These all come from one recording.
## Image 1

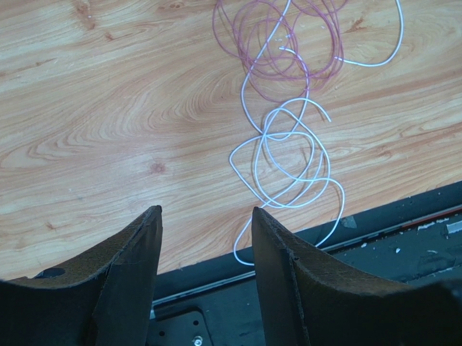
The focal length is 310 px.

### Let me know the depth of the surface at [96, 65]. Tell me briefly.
About 30.8 cm from the camera.

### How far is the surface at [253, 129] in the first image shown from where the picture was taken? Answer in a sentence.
The surface at [253, 129] in the first image shown sits about 34.2 cm away.

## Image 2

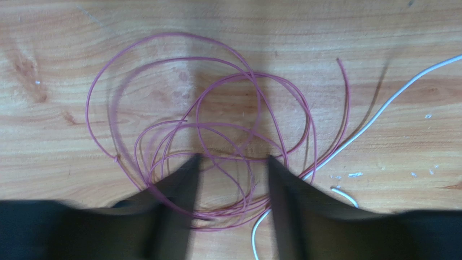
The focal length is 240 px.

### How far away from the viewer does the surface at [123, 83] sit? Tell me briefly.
13.6 cm or so.

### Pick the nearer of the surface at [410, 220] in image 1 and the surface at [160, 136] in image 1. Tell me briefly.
That would be the surface at [160, 136] in image 1.

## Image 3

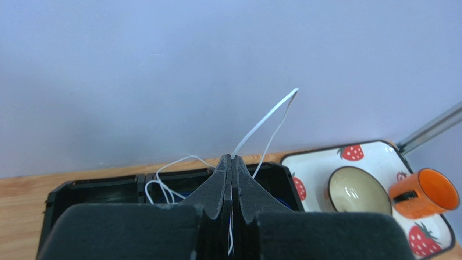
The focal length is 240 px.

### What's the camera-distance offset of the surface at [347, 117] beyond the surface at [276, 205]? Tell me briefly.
Around 39.4 cm deeper.

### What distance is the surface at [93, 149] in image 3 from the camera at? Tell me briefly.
Its depth is about 36.9 cm.

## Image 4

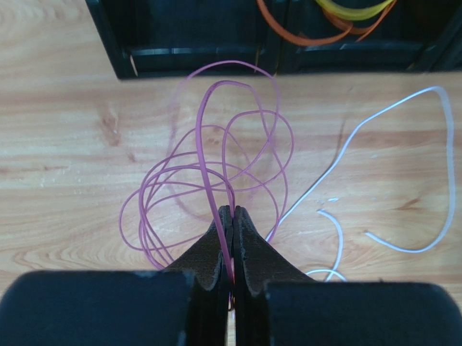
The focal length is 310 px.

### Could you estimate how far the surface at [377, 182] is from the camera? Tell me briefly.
Its depth is about 28.7 cm.

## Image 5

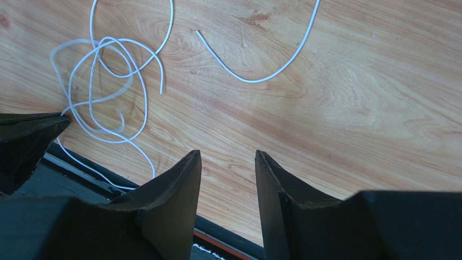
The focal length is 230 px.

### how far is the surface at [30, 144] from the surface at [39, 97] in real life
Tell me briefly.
About 7.2 cm.

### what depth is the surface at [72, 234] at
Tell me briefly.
About 3.4 cm from the camera.

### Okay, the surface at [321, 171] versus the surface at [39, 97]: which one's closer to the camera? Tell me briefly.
The surface at [321, 171] is nearer.

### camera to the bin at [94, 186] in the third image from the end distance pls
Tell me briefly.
That's 36.3 cm.

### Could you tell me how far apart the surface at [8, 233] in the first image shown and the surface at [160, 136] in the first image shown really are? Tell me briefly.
Best guess: 19.3 cm.

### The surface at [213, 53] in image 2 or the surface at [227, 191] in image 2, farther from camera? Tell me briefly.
The surface at [227, 191] in image 2, by depth.

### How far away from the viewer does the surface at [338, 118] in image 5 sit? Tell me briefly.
Approximately 18.8 cm.

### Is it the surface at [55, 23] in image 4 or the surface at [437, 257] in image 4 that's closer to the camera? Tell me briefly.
the surface at [55, 23] in image 4

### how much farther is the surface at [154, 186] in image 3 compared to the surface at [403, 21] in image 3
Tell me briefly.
Approximately 9.3 cm.

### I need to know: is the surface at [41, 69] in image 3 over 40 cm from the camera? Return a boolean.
False

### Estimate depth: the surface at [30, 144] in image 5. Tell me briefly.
Estimated at 21.6 cm.

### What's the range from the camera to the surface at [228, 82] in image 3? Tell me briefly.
Maybe 31.2 cm.

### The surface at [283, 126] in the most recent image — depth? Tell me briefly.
Looks like 20.2 cm.

